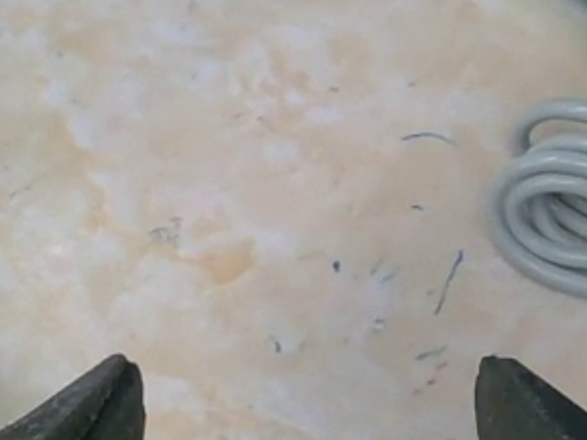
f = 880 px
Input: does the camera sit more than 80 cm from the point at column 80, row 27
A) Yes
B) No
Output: B
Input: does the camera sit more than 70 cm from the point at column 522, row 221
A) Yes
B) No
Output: B
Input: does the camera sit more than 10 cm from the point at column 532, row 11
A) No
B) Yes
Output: B
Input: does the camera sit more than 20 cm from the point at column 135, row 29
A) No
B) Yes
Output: B
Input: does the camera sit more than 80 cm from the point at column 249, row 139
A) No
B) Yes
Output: A
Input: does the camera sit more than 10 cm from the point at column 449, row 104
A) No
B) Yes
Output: B
